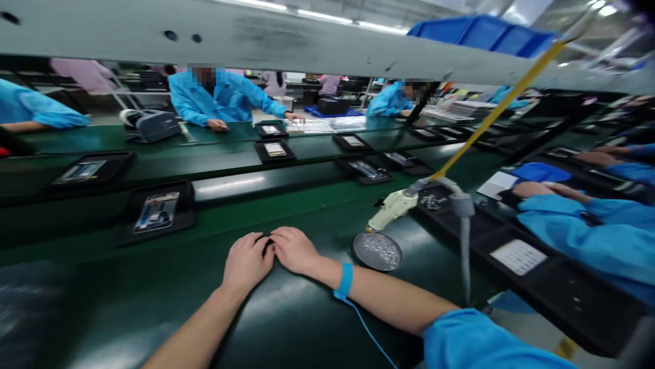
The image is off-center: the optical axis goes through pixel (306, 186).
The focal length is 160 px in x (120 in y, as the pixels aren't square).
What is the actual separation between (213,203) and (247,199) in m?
0.096

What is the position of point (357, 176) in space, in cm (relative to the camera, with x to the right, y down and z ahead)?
(20.5, -5.2, 66.0)

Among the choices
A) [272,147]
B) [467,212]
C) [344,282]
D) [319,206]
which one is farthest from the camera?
[272,147]

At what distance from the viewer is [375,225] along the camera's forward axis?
1.172 feet

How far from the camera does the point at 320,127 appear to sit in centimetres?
111.6

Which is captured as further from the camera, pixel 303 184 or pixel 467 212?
pixel 303 184

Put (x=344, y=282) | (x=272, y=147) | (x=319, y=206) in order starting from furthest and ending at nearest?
(x=272, y=147) > (x=319, y=206) > (x=344, y=282)

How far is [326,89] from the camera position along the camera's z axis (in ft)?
12.619

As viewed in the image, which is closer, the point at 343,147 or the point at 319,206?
the point at 319,206

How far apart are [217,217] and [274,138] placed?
2.082 ft

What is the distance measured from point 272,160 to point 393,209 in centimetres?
56.7

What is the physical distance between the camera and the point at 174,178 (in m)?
0.581

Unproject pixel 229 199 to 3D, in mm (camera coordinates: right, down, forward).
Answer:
(-236, 57, 500)

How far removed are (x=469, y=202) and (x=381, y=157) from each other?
0.684 metres

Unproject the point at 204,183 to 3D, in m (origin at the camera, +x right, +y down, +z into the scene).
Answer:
(-0.366, -0.012, 0.582)

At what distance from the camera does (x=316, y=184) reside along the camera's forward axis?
0.599 meters

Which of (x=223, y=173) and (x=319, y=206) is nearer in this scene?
(x=319, y=206)

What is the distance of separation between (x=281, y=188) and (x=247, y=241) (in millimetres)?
257

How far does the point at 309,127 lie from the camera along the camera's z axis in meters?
1.074

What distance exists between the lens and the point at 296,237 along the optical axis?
1.188 ft

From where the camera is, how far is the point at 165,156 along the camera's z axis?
69.9 centimetres

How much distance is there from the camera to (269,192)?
1.781ft

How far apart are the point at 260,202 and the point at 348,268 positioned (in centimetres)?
32.0
